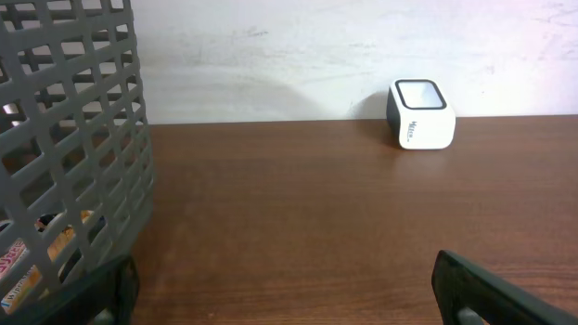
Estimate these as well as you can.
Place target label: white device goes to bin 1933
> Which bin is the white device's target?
Bin 1933
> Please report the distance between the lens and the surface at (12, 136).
15.3 cm
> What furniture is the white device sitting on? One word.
Table
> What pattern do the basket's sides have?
The sides have a grid of diamond-shaped holes.
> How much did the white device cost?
Can't tell from the photo.
